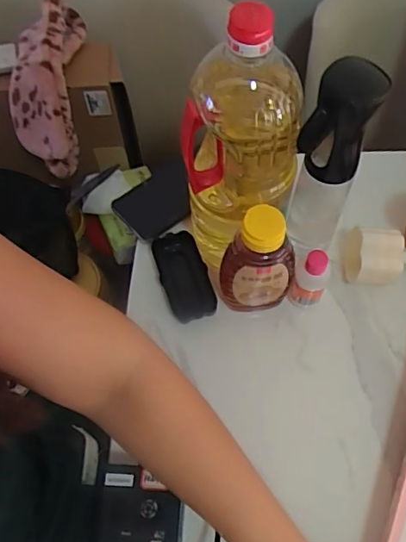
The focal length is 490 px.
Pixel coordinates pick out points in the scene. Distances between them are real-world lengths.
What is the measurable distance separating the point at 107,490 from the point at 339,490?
230 mm

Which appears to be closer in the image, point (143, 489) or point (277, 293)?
point (143, 489)

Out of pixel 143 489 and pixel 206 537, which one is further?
pixel 206 537

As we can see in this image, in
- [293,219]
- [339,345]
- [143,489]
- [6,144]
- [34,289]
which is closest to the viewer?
[34,289]

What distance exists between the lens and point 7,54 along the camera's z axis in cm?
68.7

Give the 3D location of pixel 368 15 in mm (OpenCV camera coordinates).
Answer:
(241, -370, 725)

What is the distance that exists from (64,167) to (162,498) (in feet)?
1.59

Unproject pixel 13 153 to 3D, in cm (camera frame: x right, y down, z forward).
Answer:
(-26.5, -16.3, 71.4)

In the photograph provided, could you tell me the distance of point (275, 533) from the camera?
1.254 feet

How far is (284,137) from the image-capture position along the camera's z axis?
483 mm

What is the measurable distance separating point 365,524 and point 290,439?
108 mm

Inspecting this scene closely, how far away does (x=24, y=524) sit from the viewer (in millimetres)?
438

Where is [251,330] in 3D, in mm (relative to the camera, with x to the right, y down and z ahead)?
(56, 70, 566)

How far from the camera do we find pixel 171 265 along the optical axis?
1.929 ft

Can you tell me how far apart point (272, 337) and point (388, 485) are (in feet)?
0.64

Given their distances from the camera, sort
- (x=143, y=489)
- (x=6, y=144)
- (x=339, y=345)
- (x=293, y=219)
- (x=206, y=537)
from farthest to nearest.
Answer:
(x=6, y=144), (x=293, y=219), (x=339, y=345), (x=206, y=537), (x=143, y=489)

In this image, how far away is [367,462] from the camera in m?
0.49

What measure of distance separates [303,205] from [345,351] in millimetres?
170

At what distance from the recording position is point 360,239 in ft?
1.80

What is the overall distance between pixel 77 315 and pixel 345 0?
0.60 meters

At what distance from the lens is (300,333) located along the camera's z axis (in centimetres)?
55.3

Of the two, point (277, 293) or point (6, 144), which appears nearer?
point (277, 293)

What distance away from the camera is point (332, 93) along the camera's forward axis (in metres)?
0.40
